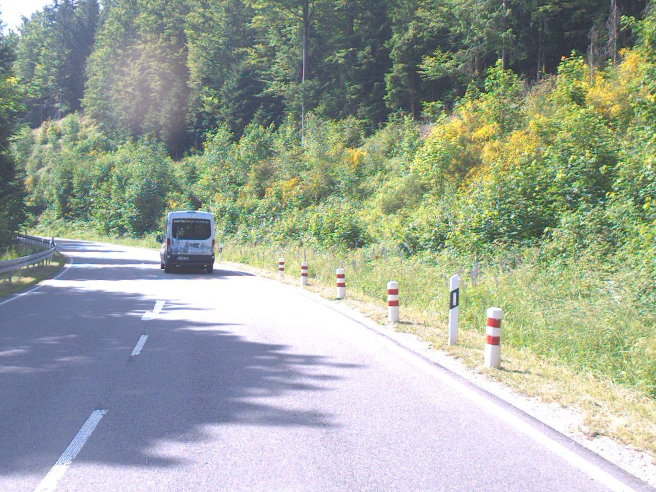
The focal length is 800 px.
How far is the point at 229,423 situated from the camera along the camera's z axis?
681cm

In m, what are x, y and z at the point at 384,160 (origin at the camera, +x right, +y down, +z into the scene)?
(4.06, -5.96, 58.82)

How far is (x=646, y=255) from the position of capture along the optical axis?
14.7m

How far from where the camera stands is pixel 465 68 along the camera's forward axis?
67.7m

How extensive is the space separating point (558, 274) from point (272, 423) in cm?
1182

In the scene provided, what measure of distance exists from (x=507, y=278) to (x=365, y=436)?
10973mm

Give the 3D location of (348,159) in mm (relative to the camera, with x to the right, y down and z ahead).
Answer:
(1339, -5515, 54000)

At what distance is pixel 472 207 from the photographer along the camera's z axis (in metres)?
22.4

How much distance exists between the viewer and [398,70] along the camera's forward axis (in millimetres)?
68194

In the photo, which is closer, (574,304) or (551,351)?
(551,351)

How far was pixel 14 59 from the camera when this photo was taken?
162ft

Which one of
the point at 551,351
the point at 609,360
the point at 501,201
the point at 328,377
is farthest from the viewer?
the point at 501,201

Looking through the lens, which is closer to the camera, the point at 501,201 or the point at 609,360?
the point at 609,360

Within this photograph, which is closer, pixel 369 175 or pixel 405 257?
pixel 405 257

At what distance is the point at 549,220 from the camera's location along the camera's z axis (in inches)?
819

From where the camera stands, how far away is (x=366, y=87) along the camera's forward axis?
74.2 metres

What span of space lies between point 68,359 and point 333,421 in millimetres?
4661

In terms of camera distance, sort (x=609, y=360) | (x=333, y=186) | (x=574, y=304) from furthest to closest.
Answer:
(x=333, y=186) → (x=574, y=304) → (x=609, y=360)

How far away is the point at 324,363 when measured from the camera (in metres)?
10.1

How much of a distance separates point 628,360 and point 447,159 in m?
30.6

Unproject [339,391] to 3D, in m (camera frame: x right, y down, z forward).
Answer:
(0.12, 1.41, 8.23)

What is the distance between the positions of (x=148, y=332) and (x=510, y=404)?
7.06 m

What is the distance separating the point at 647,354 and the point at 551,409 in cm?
226
